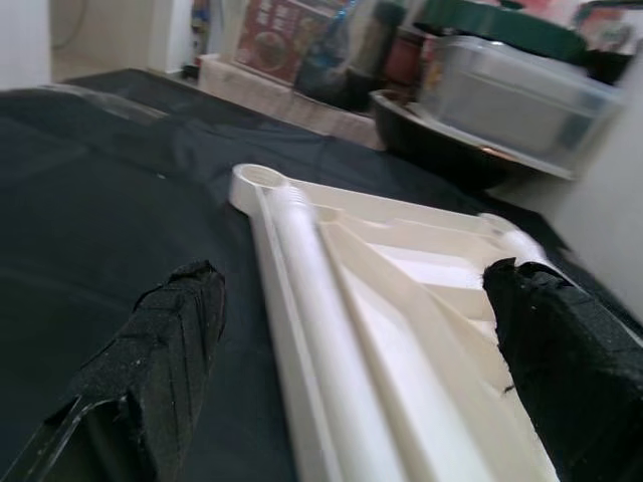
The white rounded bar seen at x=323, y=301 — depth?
From the viewpoint of this photo, the white rounded bar seen at x=323, y=301 is 0.272 m away.
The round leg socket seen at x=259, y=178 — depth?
From the viewpoint of this photo, the round leg socket seen at x=259, y=178 is 0.431 m away.
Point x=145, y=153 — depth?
From the viewpoint of this photo, point x=145, y=153 is 0.461 m away.
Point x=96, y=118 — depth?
From the viewpoint of this photo, point x=96, y=118 is 0.497 m away.
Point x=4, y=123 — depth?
From the viewpoint of this photo, point x=4, y=123 is 0.419 m away.
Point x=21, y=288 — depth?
From the viewpoint of this photo, point x=21, y=288 is 0.255 m away.
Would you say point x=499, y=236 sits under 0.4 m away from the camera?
no
